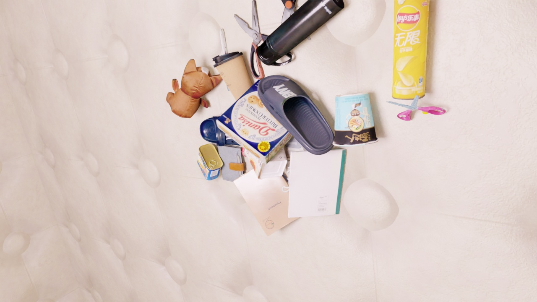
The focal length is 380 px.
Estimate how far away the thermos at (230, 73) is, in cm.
112.7
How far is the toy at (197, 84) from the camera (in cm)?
124.4
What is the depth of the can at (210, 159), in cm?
132.7
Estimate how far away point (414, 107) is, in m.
0.84
